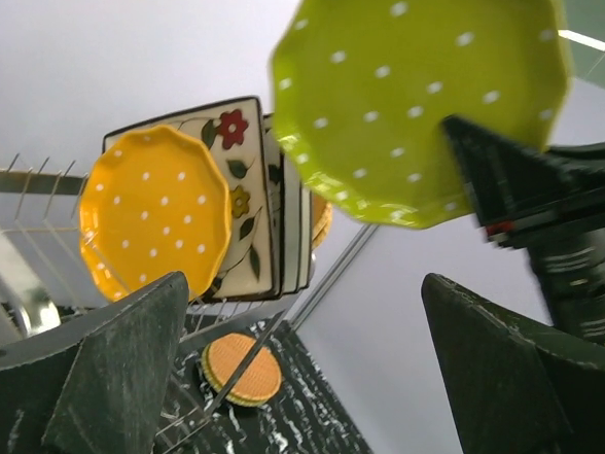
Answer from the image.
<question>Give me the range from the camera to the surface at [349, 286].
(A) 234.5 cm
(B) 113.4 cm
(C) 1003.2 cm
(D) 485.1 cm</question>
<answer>(B)</answer>
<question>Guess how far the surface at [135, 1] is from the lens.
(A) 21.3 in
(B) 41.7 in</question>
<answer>(A)</answer>
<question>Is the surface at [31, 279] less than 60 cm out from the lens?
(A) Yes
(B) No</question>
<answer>(A)</answer>
